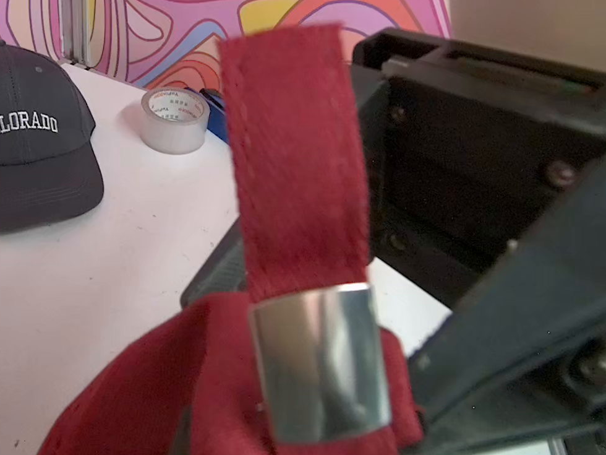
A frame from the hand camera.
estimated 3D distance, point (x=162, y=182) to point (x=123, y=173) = 2.0 inches
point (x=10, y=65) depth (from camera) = 15.2 inches
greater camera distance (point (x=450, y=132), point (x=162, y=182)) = Point (x=162, y=182)
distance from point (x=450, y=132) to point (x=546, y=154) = 0.9 inches
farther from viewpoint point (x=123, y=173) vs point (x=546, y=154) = Point (x=123, y=173)
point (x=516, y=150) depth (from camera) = 4.3 inches
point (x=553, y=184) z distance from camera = 4.2 inches
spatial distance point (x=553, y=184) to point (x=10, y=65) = 19.4 inches
